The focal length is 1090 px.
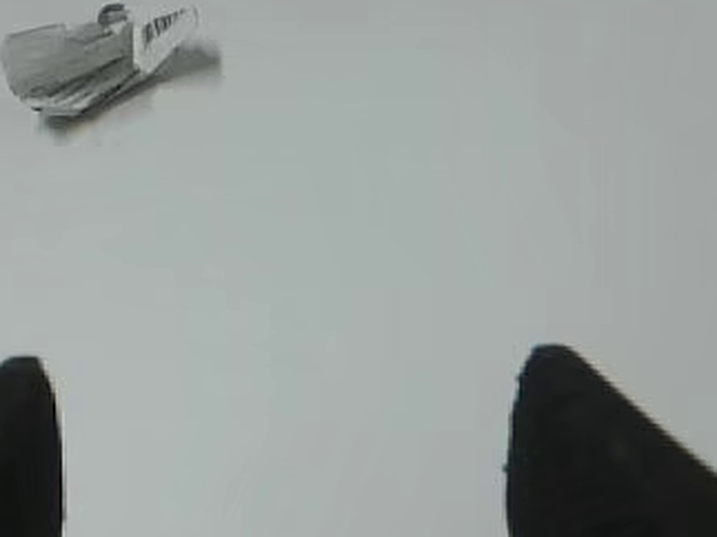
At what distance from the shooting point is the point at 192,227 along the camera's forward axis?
0.40m

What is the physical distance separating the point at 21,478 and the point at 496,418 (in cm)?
26.7

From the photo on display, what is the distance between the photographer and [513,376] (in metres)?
0.37

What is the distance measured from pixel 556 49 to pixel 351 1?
89 millimetres

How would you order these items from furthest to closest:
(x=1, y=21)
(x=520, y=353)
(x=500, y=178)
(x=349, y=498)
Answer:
(x=1, y=21)
(x=500, y=178)
(x=520, y=353)
(x=349, y=498)

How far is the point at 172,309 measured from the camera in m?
0.38

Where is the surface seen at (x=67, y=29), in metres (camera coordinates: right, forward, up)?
(-0.113, 0.416, 0.093)

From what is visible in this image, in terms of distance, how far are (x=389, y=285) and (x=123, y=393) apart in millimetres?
99

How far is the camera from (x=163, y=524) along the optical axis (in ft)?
1.09

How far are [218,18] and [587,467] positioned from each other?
1.275ft

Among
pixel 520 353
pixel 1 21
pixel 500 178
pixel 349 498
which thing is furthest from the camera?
pixel 1 21

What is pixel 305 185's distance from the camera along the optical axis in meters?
0.41

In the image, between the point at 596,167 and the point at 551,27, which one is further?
the point at 551,27

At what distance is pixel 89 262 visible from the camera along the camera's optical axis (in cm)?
38.6

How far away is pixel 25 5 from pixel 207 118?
0.344 feet

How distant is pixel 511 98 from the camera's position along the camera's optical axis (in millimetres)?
436

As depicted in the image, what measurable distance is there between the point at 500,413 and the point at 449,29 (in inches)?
6.97

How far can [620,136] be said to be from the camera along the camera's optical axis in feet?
1.40

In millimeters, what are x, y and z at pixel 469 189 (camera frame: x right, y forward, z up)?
(41, 409, 30)

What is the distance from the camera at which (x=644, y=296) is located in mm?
386

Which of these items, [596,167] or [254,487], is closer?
[254,487]

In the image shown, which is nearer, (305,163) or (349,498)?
(349,498)

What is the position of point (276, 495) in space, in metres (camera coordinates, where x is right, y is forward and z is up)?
(-0.026, 0.340, -0.070)
